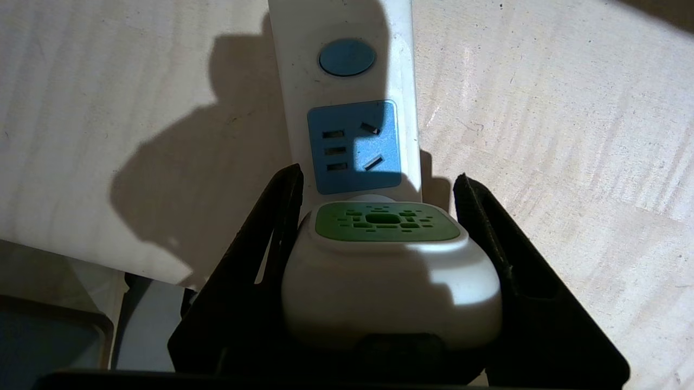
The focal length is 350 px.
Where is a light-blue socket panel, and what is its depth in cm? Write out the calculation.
Position in the image: (353, 145)
Endpoints: (350, 103), (360, 191)
Span in the image = √((360 - 350)² + (191 - 103)²) = 89 px
Real span ≈ 3.0 cm
Distance from the camera = focal length × real span / span in the image = 350 × 3.0 / 89 = 11.8 cm
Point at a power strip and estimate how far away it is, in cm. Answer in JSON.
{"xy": [347, 97], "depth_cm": 12.0}
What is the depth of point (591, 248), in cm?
16.5
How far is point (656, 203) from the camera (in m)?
0.16
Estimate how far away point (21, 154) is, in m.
0.15
